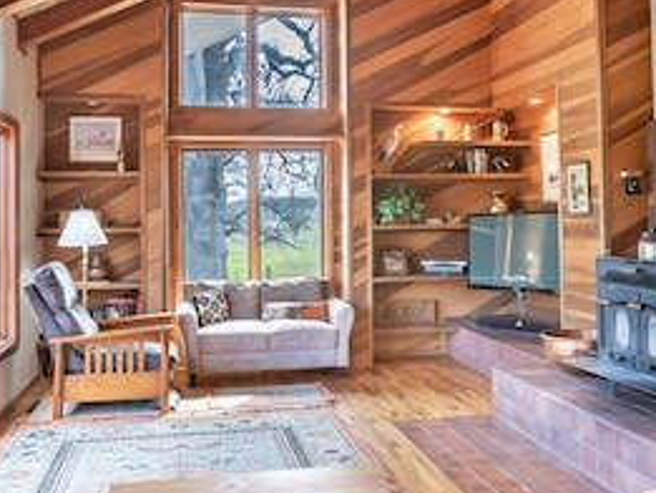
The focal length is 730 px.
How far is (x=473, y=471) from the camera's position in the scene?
371 cm

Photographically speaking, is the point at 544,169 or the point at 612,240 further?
the point at 544,169

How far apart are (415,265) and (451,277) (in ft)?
1.10

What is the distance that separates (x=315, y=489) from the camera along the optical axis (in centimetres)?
229

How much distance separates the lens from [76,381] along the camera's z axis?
4.80m

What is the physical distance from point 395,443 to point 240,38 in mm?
3935

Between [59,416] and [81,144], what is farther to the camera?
[81,144]

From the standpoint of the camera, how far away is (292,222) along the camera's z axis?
6630mm

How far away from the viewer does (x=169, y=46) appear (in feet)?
20.6

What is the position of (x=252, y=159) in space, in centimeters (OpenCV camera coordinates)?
(-68, -79, 654)

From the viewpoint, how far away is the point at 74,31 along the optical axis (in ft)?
19.8

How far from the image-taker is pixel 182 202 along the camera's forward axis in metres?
6.41

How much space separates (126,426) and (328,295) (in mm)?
2348

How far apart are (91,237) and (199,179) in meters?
1.22

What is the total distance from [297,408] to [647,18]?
358 cm

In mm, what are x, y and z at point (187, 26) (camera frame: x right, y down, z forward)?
(-1251, -1967, 6386)

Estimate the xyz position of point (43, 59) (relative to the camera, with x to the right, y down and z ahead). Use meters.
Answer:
(-2.36, -1.57, 6.00)

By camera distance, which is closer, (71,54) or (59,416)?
(59,416)

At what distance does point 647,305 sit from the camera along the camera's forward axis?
3.60 m

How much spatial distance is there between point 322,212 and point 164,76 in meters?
1.84

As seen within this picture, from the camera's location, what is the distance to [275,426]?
4564 mm
